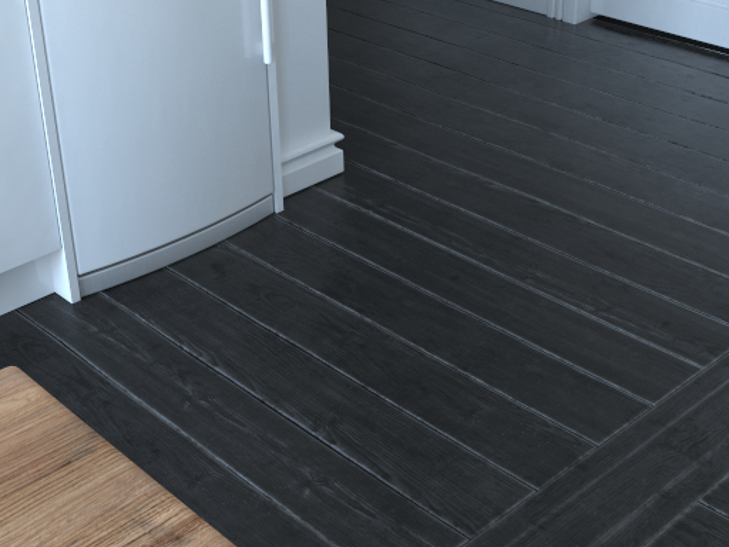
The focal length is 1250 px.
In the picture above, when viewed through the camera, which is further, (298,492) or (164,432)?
(164,432)

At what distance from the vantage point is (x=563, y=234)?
9.94 ft

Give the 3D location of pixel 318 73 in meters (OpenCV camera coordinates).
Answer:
(-0.12, -0.51, 3.17)

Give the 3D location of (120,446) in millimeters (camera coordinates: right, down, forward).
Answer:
(-458, 323, 2350)

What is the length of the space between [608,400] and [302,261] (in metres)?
0.83

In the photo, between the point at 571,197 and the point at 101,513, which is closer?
the point at 101,513

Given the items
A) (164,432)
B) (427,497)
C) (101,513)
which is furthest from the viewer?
(164,432)

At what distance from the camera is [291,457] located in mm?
2318

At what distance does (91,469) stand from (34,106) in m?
1.52

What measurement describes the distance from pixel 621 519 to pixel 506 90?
1.92m

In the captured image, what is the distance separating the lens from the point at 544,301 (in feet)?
9.08

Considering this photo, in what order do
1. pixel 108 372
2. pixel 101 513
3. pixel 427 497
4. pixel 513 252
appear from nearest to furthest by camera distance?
pixel 101 513 → pixel 427 497 → pixel 108 372 → pixel 513 252

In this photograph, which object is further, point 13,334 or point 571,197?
point 571,197

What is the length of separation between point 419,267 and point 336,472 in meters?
0.75

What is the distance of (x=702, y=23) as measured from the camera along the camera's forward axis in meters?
4.04

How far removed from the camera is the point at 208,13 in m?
2.74

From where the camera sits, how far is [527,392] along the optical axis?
8.14 feet

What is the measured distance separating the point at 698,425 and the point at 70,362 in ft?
4.11

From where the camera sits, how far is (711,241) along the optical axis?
2.99 m

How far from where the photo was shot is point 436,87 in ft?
12.6

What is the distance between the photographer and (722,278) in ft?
9.32

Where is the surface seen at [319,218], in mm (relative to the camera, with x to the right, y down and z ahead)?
(-113, -137, 3122)

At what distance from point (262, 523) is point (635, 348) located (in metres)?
0.90
